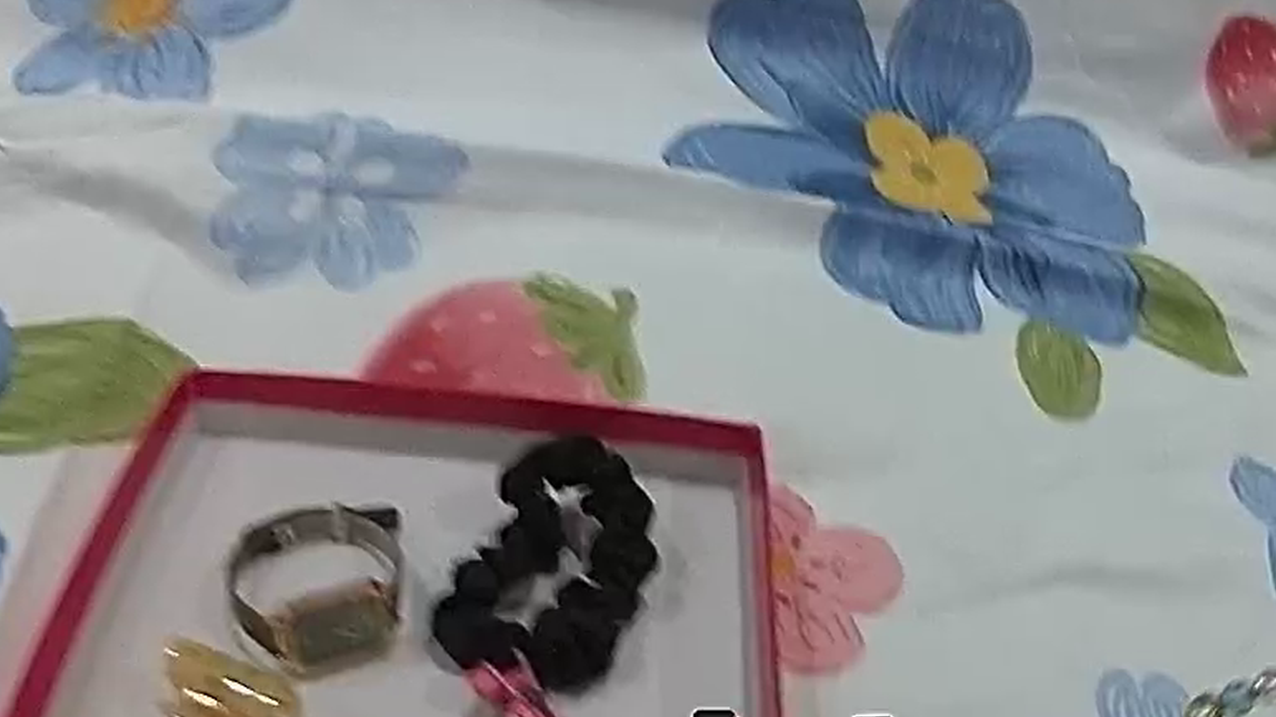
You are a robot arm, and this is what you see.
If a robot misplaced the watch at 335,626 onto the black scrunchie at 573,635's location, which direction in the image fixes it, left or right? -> Left
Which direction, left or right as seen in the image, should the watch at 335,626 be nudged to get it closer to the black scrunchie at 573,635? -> Right
